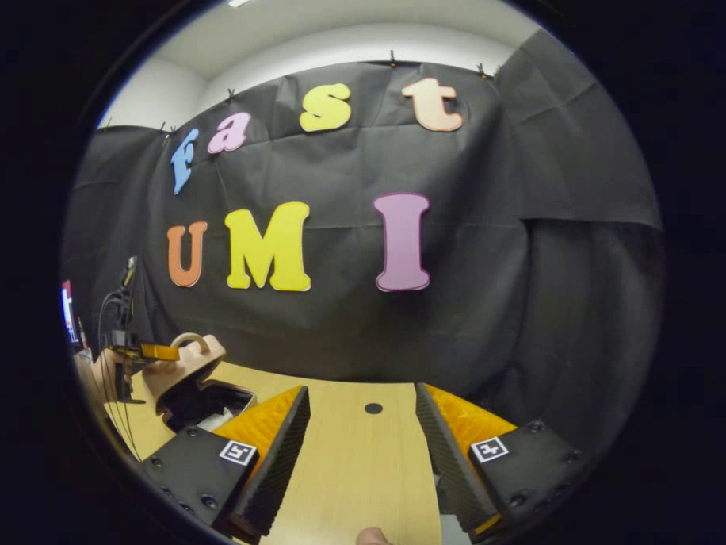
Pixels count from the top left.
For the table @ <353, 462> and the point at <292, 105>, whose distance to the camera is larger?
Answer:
point at <292, 105>
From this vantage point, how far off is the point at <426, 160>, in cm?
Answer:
71.8
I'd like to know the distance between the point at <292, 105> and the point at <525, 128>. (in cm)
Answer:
90.9
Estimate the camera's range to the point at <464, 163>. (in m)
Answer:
0.698
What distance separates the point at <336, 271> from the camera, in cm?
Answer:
75.9
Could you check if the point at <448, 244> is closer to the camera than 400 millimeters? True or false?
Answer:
false
